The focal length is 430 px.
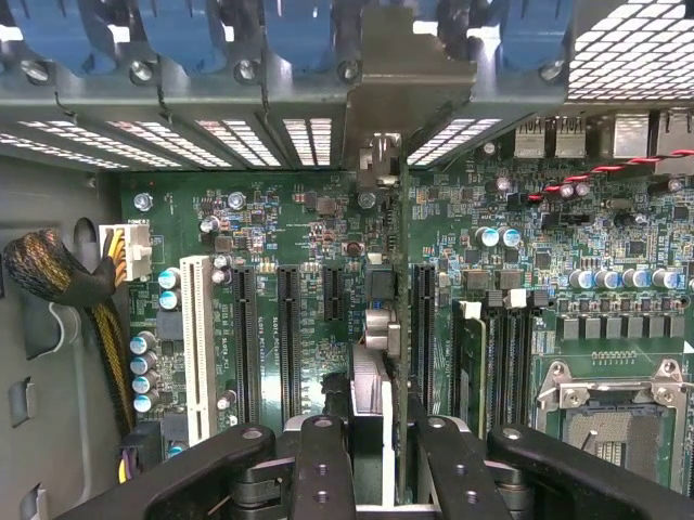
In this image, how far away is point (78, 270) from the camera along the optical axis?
13.4 centimetres

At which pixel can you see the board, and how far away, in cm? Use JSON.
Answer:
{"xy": [305, 237], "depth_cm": 19.5}

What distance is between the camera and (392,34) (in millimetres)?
80

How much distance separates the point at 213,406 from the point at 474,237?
0.467 feet

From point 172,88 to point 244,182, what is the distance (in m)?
0.109

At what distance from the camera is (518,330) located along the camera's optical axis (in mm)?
198

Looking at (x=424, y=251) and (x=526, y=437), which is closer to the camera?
(x=526, y=437)

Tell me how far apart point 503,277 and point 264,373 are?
0.119 metres

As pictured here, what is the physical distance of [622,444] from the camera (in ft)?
0.684

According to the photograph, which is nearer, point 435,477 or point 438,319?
point 435,477

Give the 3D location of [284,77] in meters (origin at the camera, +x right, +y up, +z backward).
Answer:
(-0.012, 0.037, -0.084)

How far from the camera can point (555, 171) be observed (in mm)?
197

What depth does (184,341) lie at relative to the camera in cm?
18.4

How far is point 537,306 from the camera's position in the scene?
182mm

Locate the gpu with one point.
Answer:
(400, 326)

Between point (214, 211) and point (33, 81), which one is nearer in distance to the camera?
point (33, 81)

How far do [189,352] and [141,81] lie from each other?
128 millimetres

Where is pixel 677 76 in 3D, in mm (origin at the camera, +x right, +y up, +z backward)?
(105, 60, -133)

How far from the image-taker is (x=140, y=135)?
0.115m
